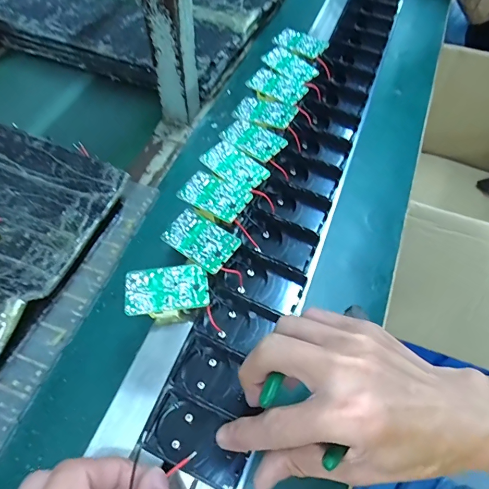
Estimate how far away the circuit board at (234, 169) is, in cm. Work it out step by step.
Edges: (209, 149), (260, 184)
True size: about 6.0 cm
Size in pixels = sqrt((260 - 209)^2 + (184 - 149)^2) = 62 px
Focal length: about 380 px
Depth = focal length * true size / size in pixels = 380 * 6.0 / 62 = 36.8 cm
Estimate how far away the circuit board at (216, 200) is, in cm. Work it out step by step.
Edges: (187, 181), (242, 210)
True size: about 5.7 cm
Size in pixels = sqrt((242 - 187)^2 + (210 - 181)^2) = 62 px
Depth = focal length * true size / size in pixels = 380 * 5.7 / 62 = 34.9 cm
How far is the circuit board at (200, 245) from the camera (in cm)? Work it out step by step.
Edges: (172, 221), (228, 260)
True size: about 5.7 cm
Size in pixels = sqrt((228 - 172)^2 + (260 - 221)^2) = 68 px
Depth = focal length * true size / size in pixels = 380 * 5.7 / 68 = 31.9 cm
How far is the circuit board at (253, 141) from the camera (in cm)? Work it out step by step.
Edges: (228, 126), (278, 153)
True size: about 5.7 cm
Size in pixels = sqrt((278 - 228)^2 + (153 - 126)^2) = 57 px
Depth = focal length * true size / size in pixels = 380 * 5.7 / 57 = 38.0 cm
